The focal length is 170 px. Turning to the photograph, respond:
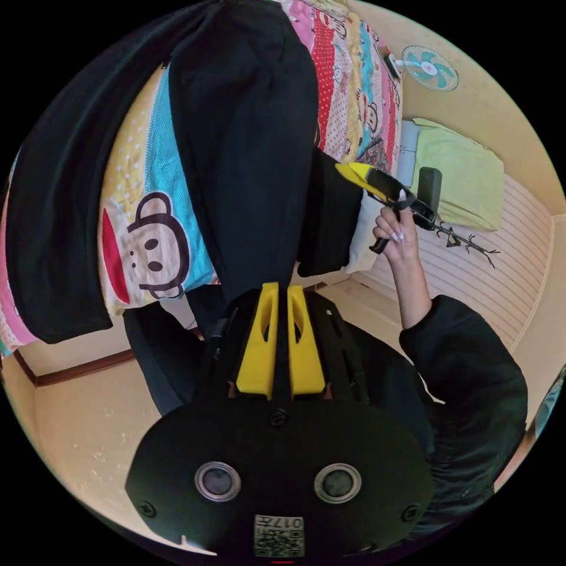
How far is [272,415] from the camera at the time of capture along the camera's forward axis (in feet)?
0.15

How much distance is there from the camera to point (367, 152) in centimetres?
50.6

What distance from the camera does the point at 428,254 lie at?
5.437 feet

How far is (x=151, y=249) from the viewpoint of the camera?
22.2cm

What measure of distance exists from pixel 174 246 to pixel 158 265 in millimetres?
43

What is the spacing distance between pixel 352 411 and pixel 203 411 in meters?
0.05

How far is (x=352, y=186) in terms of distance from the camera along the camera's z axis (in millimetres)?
477

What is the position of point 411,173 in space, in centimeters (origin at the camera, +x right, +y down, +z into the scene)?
(142.6, -129.6, 123.8)

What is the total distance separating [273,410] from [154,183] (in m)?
0.32

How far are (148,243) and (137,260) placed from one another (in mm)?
35

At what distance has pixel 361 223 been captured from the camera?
23.21 inches

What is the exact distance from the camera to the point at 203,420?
4.3 cm

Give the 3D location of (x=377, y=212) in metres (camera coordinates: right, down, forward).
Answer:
(0.364, -0.303, 0.551)

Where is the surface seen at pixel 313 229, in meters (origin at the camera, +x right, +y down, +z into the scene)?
(0.084, -0.172, 0.450)

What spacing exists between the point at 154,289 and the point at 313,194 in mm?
435

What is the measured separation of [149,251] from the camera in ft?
0.72

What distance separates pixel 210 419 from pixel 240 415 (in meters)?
0.01

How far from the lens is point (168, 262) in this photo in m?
0.25
